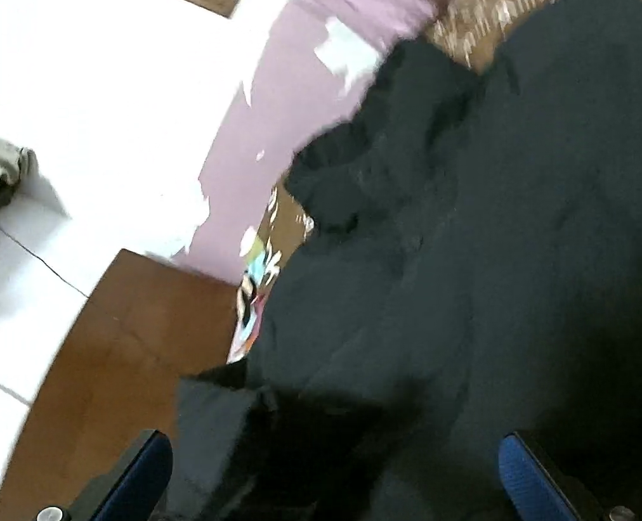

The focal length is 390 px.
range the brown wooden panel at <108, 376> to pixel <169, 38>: 37 inches
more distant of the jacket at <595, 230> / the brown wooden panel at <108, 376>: the brown wooden panel
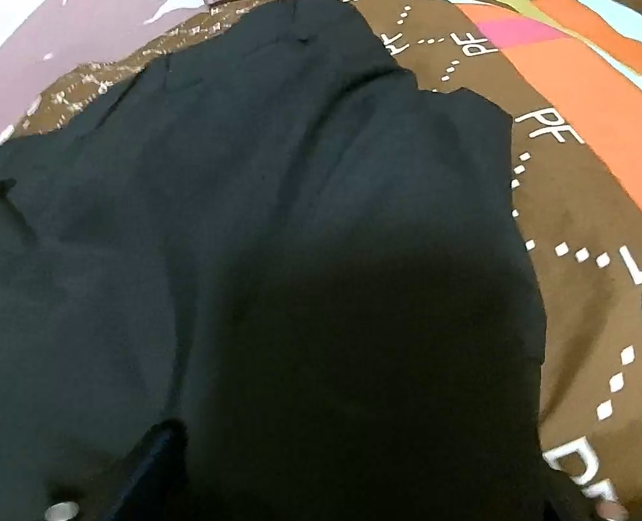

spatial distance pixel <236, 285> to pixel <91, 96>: 26 inches
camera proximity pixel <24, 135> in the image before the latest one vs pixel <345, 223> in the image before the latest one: pixel <345, 223> in the image before the latest one
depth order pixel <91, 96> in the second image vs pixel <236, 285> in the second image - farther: pixel <91, 96> in the second image
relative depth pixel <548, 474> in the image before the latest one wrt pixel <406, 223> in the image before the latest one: -10 inches
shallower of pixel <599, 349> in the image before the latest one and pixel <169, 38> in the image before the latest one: pixel <599, 349> in the image before the latest one
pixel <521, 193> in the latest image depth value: 6 inches
